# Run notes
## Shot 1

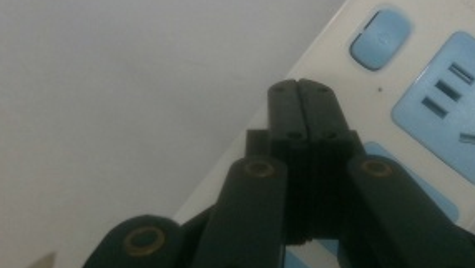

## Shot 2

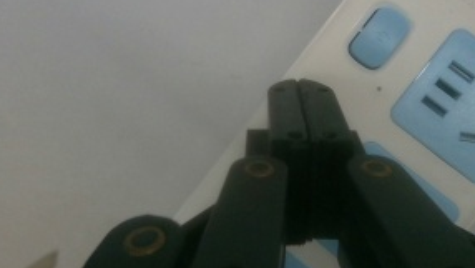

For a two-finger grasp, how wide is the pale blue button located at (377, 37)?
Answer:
12 mm
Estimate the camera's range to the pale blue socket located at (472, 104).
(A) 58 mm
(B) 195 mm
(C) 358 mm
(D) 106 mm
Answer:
(D)
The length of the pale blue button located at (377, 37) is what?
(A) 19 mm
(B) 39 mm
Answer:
(A)
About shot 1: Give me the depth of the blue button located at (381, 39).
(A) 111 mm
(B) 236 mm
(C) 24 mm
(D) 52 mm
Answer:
(A)
